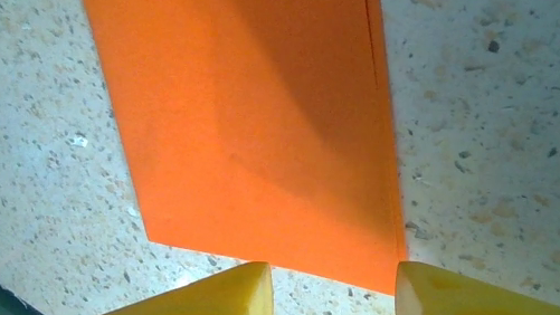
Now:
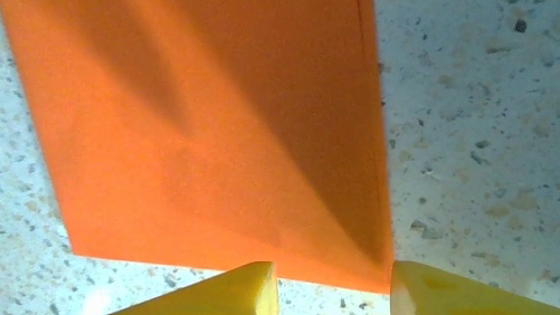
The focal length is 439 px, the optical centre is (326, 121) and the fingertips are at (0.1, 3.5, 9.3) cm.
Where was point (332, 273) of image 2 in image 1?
[341, 264]
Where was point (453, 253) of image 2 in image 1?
[442, 254]
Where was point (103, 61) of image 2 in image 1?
[171, 75]
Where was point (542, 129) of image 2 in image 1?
[518, 142]
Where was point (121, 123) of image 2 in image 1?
[183, 130]
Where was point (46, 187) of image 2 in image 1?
[120, 173]
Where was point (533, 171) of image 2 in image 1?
[512, 182]
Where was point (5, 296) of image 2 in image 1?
[91, 262]
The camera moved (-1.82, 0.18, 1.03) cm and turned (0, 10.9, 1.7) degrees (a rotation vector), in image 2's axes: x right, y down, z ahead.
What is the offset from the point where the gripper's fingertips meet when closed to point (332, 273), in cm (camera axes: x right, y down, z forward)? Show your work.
Match in image 1: (341, 264)
Lens distortion: small
Without the rotation = (341, 264) rotated by (0, -10.9, -1.7) degrees = (261, 266)
Parallax in x = 261 - 332 = -71 px
Pixels from centre = 261 - 326 = -65 px
Depth = (focal length · move right - pixels from centre · move ahead) / parallax = (439 · (-1.82) - (-65) · 1.03) / (-71) = (-798.98 - (-66.95)) / (-71) = -732.03 / (-71) = 10.3 cm
Right of the camera = (x - centre x) · depth / focal length = (332 - 326) · 10.3 / 439 = 0.1 cm
Down from the camera = (y - centre y) · depth / focal length = (273 - 121) · 10.3 / 439 = 3.6 cm
Offset = (right, down, depth) - fingertips = (0.1, 3.6, 10.3) - (0.1, 3.5, 9.3) = (0.0, 0.1, 1.0) cm
Is that point where the fingertips would close? maybe
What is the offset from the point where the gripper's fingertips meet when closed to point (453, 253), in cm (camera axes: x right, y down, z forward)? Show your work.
Match in image 1: (442, 254)
Lens distortion: small
Without the rotation = (442, 254) rotated by (0, -10.9, -1.7) degrees = (360, 248)
Parallax in x = 360 - 453 = -93 px
Pixels from centre = 360 - 326 = 34 px
Depth = (focal length · move right - pixels from centre · move ahead) / parallax = (439 · (-1.82) - 34 · 1.03) / (-93) = (-798.98 - 35.02) / (-93) = -834 / (-93) = 9.0 cm
Right of the camera = (x - centre x) · depth / focal length = (453 - 326) · 9.0 / 439 = 2.6 cm
Down from the camera = (y - centre y) · depth / focal length = (253 - 121) · 9.0 / 439 = 2.7 cm
Offset = (right, down, depth) - fingertips = (2.6, 2.7, 9.0) - (0.1, 3.5, 9.3) = (2.5, -0.8, -0.3) cm
Is that point where the fingertips would close? maybe
